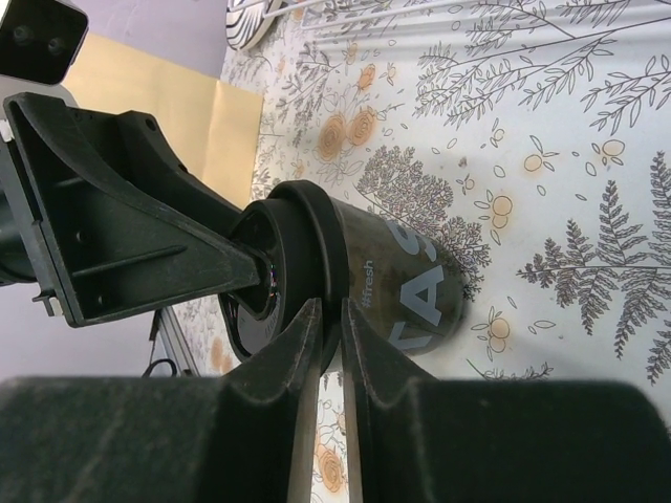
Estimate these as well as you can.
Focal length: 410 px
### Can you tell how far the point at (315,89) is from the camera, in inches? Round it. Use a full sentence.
The picture puts the point at (315,89) at a depth of 15 inches.

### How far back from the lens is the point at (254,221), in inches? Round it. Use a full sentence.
Judging by eye, the point at (254,221) is 7 inches from the camera.

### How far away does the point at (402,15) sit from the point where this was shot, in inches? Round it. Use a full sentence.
The distance between the lens and the point at (402,15) is 11 inches.

